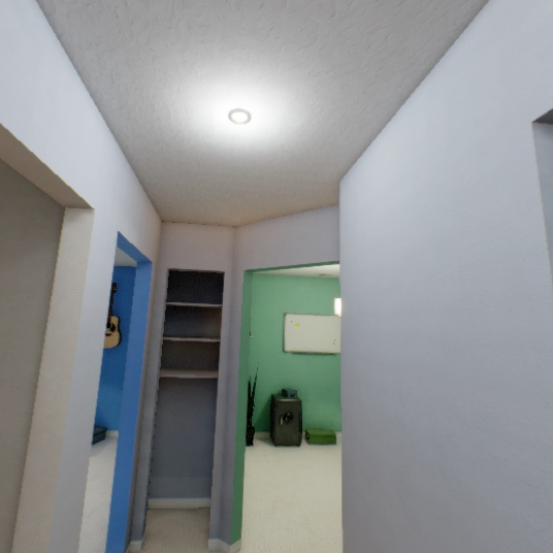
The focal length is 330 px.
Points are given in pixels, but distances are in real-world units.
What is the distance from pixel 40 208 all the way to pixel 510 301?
5.75 feet

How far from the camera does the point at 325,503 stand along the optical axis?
3.29 metres

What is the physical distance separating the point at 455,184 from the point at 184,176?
4.82 ft

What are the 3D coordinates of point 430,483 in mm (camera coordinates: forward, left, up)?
(1044, -456, -615)

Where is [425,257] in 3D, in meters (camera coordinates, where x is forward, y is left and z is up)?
(1.11, -0.48, 0.07)

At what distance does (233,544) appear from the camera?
249cm

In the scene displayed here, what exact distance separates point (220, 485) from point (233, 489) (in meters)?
0.13

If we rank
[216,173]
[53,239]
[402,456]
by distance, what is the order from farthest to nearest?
[216,173]
[53,239]
[402,456]

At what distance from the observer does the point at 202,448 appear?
3151 mm

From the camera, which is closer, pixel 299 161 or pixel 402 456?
pixel 402 456

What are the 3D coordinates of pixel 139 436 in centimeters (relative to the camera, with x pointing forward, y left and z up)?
(249, 104, -121)

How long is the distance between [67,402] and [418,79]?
174 centimetres

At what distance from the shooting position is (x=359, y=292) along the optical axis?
161 cm

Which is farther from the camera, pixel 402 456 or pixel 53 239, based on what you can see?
pixel 53 239

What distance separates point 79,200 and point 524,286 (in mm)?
1446

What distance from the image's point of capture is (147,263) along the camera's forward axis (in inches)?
99.8

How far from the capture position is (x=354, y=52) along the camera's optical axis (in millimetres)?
1031

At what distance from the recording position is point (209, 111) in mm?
1323

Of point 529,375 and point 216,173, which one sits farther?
point 216,173

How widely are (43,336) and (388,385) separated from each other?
4.65ft

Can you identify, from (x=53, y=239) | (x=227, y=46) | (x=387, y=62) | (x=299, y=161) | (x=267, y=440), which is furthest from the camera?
(x=267, y=440)

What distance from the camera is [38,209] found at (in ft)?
4.64

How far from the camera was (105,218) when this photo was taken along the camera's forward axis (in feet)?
4.86
